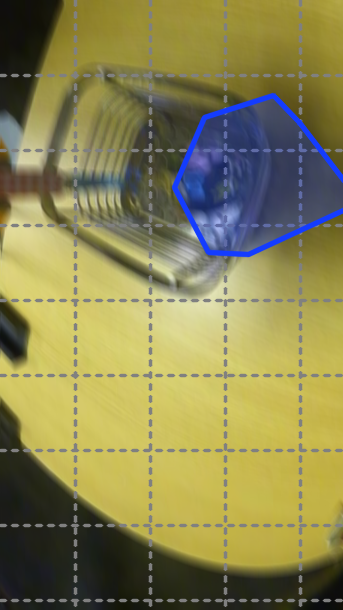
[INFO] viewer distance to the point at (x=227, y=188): 7.1 inches
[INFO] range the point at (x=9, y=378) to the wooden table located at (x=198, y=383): 10.4 inches
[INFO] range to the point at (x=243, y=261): 7.9 inches
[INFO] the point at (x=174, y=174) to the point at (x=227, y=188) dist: 1.6 inches
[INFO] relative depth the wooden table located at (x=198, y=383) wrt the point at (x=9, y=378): -4.0 inches
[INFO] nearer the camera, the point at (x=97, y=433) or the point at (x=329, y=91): the point at (x=329, y=91)
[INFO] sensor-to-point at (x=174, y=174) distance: 7.5 inches
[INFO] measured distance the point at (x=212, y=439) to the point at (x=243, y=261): 5.8 inches
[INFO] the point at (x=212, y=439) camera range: 9.7 inches
